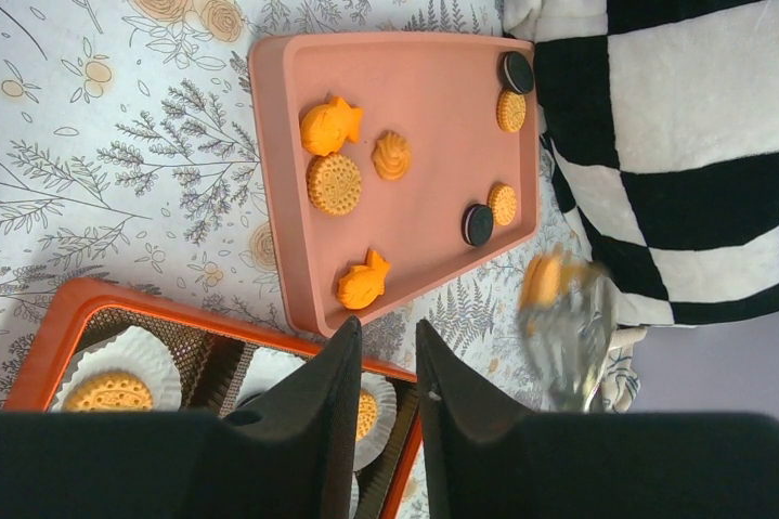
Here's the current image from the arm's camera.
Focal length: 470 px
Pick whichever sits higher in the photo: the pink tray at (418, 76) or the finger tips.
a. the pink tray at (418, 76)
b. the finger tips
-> a
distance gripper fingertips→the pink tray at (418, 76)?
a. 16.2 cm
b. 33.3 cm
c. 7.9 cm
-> b
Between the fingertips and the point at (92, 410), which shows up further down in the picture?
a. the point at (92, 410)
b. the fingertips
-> a
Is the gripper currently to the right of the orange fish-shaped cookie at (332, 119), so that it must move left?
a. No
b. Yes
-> b
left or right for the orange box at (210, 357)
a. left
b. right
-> a
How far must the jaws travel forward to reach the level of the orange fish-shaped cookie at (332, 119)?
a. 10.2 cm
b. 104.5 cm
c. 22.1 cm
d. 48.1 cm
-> c
